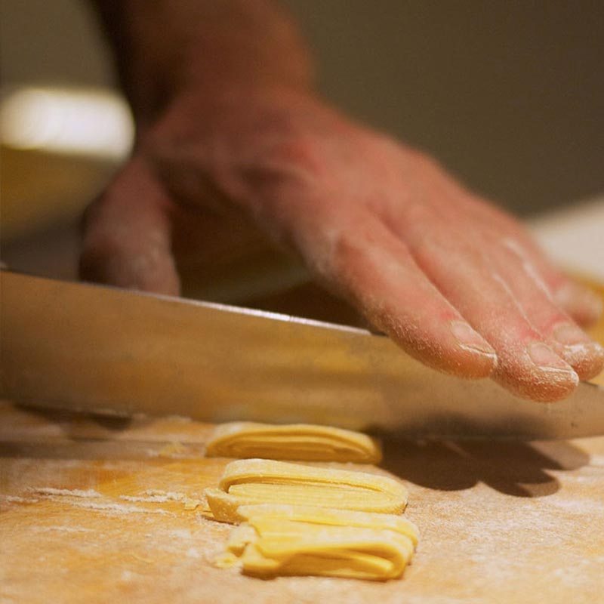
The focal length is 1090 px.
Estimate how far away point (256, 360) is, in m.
0.34
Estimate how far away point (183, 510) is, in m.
0.29
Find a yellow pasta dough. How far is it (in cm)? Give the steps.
Location: (302, 489)
Edges: (207, 489), (406, 491)
Span in the image = sqrt((406 - 207)^2 + (491 - 489)^2) = 199 px
Real span: about 5.4 cm
Depth = focal length * real span / span in the image = 1090 * 5.4 / 199 = 29.6 cm
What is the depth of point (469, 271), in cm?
33.4
